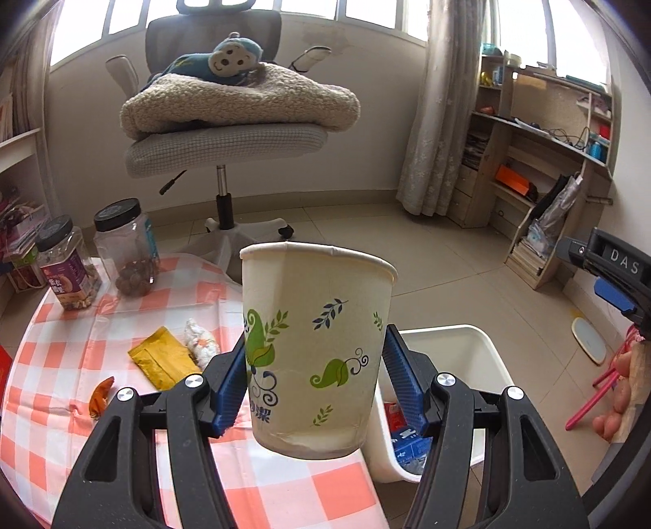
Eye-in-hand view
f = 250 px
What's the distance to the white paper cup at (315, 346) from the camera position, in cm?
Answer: 7.9 centimeters
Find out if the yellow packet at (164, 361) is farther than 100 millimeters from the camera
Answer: Yes
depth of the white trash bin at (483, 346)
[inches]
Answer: 13.6 inches
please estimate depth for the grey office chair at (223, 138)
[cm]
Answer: 40.0 centimeters
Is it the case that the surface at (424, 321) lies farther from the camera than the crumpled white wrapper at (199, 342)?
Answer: Yes
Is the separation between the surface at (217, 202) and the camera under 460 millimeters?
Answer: No
